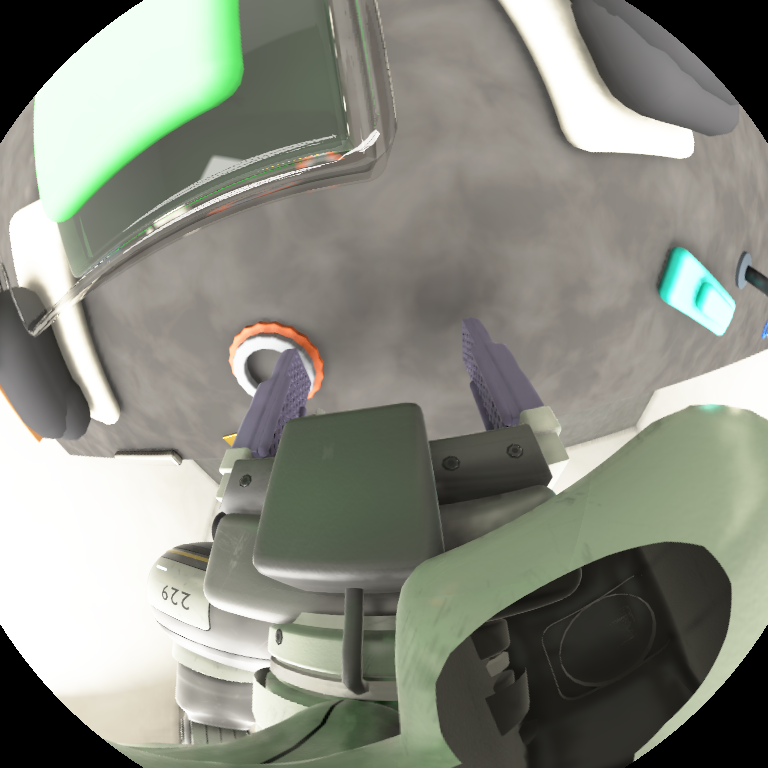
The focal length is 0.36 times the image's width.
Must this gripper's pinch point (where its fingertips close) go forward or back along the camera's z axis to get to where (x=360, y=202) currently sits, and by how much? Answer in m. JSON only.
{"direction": "back", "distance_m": 0.035}

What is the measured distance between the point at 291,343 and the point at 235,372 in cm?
5.3

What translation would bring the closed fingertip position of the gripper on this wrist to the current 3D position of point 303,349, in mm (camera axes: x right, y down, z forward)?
(-51, -4, 16)

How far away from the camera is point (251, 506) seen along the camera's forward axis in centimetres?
6.6

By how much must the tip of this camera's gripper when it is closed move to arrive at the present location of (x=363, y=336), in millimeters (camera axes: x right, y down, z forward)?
(-12, -13, 20)

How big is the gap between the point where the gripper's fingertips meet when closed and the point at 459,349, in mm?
61

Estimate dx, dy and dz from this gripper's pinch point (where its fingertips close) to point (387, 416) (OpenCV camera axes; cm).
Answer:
(0.2, 2.5, -10.3)

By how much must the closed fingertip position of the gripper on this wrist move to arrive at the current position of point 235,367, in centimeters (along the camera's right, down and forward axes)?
(-10.4, 0.7, 1.7)

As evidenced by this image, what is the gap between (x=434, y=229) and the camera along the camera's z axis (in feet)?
0.436

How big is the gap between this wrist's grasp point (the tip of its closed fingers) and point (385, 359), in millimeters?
33

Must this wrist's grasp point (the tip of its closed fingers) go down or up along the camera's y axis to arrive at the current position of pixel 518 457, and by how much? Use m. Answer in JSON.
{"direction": "down", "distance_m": 0.038}

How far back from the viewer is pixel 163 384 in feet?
0.654

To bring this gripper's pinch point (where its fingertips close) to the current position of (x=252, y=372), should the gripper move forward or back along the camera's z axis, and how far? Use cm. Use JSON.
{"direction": "forward", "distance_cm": 3.7}

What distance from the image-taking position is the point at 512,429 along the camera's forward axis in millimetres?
71

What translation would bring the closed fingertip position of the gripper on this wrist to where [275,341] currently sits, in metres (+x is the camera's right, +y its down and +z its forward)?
(-0.067, -0.009, 0.005)

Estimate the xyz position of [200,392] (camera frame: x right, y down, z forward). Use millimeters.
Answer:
(-164, 8, 206)

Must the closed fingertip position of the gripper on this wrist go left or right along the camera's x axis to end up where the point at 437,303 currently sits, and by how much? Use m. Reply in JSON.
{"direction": "right", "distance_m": 0.035}

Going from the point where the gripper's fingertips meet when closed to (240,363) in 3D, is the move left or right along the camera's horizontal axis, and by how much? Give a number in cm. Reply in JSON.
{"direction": "left", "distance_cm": 9.9}
